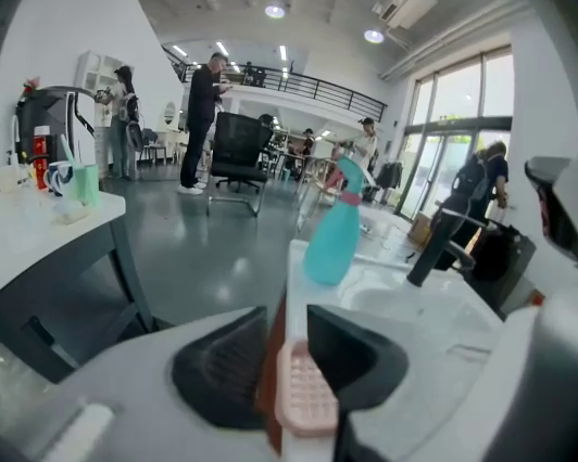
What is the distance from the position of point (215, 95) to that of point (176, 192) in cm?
120.2

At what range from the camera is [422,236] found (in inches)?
91.34

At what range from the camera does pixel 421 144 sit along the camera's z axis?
129.62 inches

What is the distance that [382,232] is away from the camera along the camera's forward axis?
2.276m

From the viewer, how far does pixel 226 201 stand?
1.777 m

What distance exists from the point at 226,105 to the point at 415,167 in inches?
231.70

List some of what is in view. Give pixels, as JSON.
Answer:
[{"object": "soap dish", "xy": [306, 390]}]

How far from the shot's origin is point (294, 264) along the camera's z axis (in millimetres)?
291

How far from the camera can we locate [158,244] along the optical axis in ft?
2.876

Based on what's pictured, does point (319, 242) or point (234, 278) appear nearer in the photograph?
point (319, 242)

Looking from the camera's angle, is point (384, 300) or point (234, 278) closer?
point (384, 300)

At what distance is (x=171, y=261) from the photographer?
804mm

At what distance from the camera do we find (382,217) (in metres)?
3.176

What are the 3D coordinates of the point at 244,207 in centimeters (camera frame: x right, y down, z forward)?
(-48.5, -25.9, 175.7)

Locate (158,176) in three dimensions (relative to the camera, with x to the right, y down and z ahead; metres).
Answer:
(-2.018, -0.844, 2.030)

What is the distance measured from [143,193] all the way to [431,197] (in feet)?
16.734

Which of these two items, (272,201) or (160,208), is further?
(272,201)

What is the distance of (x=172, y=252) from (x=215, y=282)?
369mm
